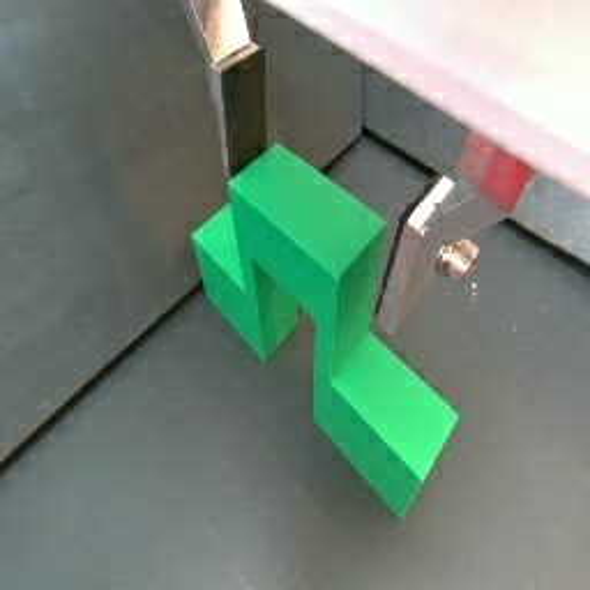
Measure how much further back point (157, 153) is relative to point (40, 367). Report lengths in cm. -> 3.4 centimeters
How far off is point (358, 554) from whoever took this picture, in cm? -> 17.5 centimeters
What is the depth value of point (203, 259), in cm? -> 22.3 centimeters
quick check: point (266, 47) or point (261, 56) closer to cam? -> point (261, 56)
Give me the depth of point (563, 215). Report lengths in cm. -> 24.9 centimeters
